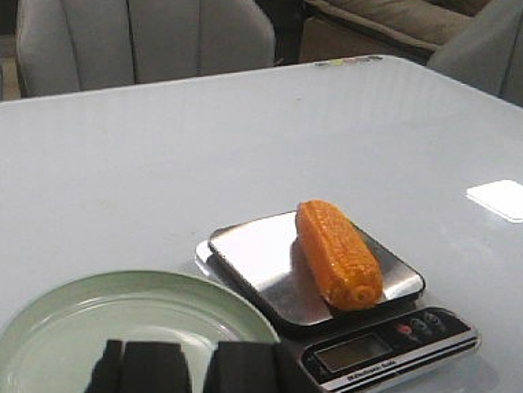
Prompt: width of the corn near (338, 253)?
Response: about 47 millimeters

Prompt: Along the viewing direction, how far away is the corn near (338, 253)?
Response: about 492 millimeters

